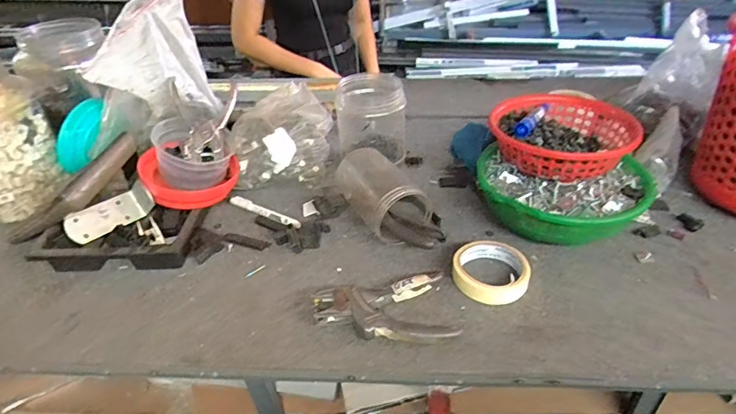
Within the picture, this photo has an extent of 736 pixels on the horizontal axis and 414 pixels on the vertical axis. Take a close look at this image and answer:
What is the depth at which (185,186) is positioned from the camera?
2.202 feet

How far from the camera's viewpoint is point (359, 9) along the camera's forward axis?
145.0 cm

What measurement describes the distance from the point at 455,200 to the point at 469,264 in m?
0.145

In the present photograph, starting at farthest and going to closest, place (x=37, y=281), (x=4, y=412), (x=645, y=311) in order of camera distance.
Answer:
(x=4, y=412) → (x=37, y=281) → (x=645, y=311)

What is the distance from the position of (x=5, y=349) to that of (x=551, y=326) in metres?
0.632

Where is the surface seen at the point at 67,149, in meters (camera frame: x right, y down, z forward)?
(-0.495, -0.094, 0.754)

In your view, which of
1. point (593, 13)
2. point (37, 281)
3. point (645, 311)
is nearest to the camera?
point (645, 311)

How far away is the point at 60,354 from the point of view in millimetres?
527

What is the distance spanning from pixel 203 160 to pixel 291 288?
0.247 metres

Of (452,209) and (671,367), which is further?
(452,209)

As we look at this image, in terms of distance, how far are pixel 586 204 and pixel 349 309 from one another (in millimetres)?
329

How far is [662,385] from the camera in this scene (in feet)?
1.542

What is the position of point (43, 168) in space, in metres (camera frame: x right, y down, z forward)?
(-0.525, -0.063, 0.741)

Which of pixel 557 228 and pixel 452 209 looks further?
pixel 452 209

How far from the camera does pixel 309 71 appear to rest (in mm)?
1412

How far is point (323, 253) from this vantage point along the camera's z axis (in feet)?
2.127

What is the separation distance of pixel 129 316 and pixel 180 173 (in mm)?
214

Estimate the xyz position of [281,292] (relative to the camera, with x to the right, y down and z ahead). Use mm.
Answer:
(-112, 111, 594)

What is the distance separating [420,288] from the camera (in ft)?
1.890

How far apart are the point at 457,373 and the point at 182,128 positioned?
51.6cm

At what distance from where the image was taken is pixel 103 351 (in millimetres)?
526

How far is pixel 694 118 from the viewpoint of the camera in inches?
28.66

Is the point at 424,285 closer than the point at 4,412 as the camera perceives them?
Yes
